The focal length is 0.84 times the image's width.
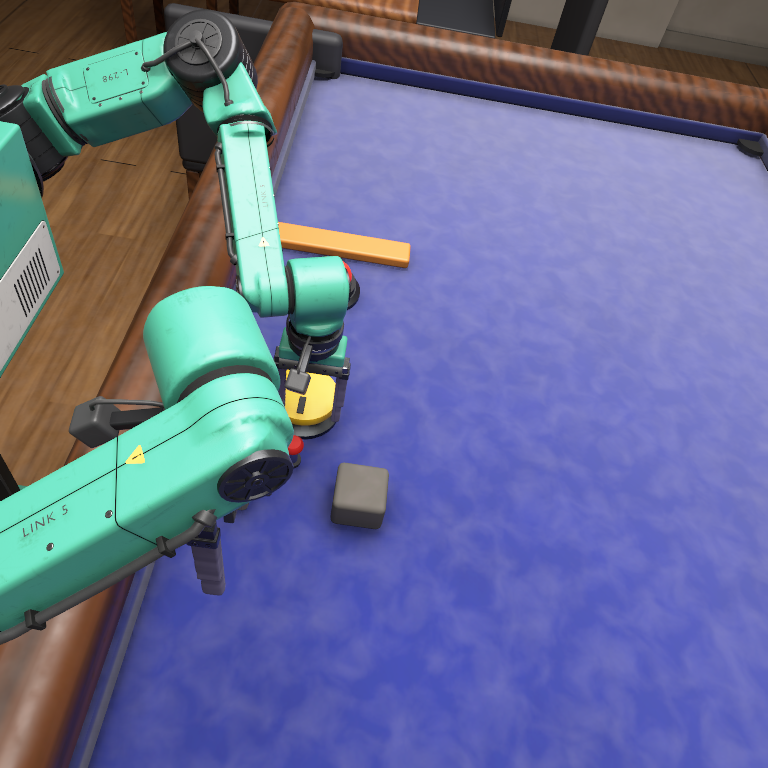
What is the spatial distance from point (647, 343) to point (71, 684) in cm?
103.5

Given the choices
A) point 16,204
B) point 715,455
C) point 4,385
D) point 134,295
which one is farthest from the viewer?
point 134,295

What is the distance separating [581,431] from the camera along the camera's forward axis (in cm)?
104.5

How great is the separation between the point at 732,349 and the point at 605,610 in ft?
2.059

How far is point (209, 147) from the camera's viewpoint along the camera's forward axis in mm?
1846

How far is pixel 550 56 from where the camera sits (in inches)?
65.35

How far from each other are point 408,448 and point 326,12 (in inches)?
48.48

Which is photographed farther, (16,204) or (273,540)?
(273,540)

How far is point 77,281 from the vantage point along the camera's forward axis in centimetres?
219.6

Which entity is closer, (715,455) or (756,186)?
(715,455)

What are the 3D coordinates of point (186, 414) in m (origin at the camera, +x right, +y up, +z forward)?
(-0.103, -0.016, 0.342)

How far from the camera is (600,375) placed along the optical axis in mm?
1131

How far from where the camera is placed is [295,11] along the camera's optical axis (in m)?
1.614

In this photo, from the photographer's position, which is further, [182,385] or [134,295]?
[134,295]

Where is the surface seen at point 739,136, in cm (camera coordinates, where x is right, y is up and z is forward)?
(94.1, 65.5, 173.3)

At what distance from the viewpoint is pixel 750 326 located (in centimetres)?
127.3

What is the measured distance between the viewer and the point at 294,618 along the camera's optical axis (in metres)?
0.794

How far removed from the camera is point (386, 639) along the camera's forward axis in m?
0.794

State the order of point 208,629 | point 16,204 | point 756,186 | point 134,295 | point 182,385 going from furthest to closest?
point 134,295, point 756,186, point 208,629, point 16,204, point 182,385

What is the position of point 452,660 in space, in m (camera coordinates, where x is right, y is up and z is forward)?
(0.083, -0.333, 0.789)

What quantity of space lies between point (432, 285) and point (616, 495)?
0.497m

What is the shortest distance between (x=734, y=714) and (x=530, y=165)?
46.53 inches

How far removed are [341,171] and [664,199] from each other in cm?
75.5
